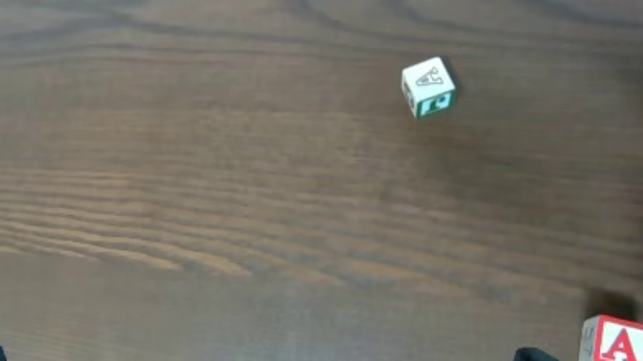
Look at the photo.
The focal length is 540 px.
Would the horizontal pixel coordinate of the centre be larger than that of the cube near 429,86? No
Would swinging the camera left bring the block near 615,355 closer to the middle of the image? No
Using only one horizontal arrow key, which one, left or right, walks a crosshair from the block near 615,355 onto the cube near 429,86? Left
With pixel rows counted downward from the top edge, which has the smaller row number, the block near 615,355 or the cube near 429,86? The cube
